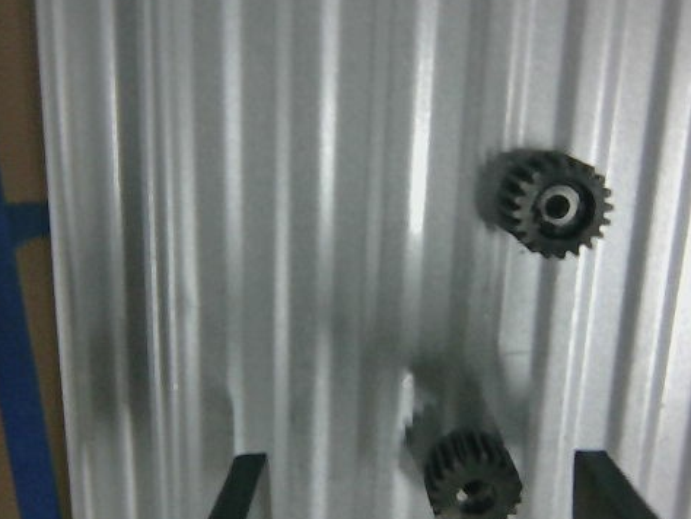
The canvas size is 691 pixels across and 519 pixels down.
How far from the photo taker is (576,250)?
5.84 inches

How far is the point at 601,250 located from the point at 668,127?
1.24 inches

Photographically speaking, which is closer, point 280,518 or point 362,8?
point 362,8

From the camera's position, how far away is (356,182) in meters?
0.153

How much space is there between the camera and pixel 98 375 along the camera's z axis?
16.4cm

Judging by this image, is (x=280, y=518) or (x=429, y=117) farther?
(x=280, y=518)

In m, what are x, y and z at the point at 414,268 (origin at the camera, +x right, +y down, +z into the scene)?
(0.016, 0.002, 0.159)

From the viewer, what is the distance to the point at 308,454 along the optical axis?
0.171m

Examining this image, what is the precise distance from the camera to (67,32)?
0.144 m

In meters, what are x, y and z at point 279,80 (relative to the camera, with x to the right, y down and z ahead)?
(-0.014, -0.039, 0.147)

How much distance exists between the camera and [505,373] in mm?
166

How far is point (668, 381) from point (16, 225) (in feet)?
0.523

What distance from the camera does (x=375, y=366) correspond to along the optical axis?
165mm

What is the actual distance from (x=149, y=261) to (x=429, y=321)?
6.7cm

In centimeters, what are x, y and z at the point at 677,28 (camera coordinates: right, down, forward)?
(7.3, -5.1, 14.5)

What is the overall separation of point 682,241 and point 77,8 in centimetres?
14.5

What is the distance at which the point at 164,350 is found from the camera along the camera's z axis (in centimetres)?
16.2

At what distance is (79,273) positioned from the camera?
0.158m

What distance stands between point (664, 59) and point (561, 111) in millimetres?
25

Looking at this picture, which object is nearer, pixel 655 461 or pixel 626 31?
pixel 626 31
